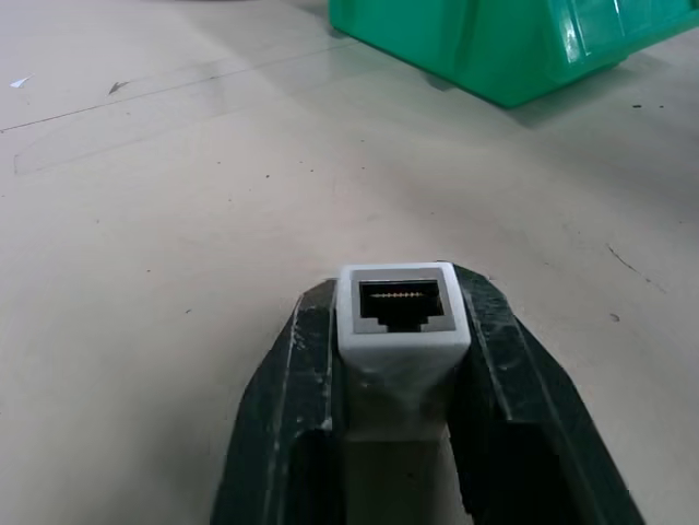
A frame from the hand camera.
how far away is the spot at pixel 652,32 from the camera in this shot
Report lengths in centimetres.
19.2 centimetres
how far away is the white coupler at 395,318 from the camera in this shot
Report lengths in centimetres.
7.8 centimetres
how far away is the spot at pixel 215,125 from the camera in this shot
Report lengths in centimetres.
18.9 centimetres
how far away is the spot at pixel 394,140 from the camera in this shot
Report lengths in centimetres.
17.6 centimetres
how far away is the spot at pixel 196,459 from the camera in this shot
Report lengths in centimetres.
8.4 centimetres
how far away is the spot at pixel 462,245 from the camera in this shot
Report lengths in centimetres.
12.9 centimetres
